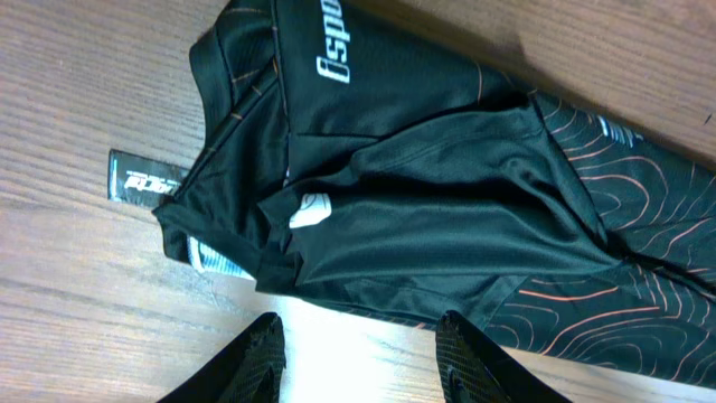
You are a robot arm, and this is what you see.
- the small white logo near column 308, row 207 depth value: 18.3 centimeters
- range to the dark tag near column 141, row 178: 20.0 centimeters
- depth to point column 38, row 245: 21.5 centimeters
